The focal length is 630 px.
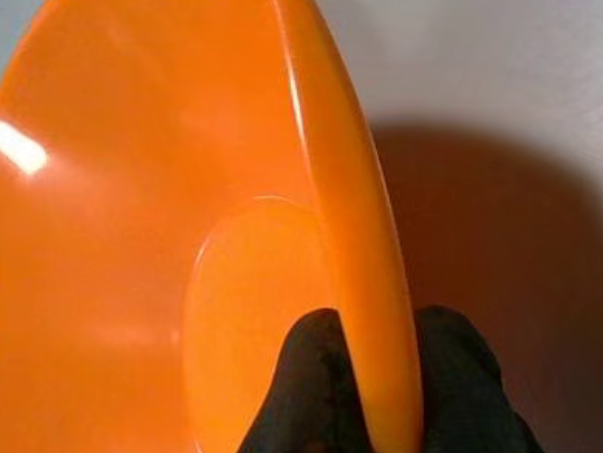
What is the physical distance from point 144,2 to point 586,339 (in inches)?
4.67

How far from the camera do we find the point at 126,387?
0.665 ft

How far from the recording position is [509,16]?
0.425 feet

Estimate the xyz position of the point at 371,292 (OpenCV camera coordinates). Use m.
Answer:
(0.007, 0.007, 0.065)

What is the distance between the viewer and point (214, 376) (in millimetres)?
184

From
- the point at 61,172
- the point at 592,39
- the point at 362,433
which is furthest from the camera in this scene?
the point at 61,172

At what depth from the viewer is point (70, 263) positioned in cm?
21.2

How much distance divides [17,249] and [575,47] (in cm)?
18.6

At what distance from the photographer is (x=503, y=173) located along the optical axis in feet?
0.411

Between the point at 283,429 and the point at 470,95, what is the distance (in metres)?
0.094

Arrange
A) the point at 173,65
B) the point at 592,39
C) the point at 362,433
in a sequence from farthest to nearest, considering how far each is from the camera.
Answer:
the point at 173,65 > the point at 592,39 > the point at 362,433

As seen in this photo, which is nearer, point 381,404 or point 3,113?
point 381,404

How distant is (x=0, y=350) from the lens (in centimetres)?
22.2

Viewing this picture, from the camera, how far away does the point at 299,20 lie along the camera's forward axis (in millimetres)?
75

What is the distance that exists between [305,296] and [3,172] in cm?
12.3

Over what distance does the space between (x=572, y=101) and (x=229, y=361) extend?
0.112 metres

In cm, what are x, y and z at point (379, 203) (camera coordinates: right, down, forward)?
(0.8, -0.2, 6.8)

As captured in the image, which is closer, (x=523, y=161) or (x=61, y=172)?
(x=523, y=161)

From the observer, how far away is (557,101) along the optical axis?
11.9 cm

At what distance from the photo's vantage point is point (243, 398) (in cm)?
17.2

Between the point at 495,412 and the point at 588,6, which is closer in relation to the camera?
the point at 495,412

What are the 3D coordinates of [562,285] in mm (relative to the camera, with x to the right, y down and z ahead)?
(47, 11, 111)

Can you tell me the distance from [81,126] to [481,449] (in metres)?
0.165
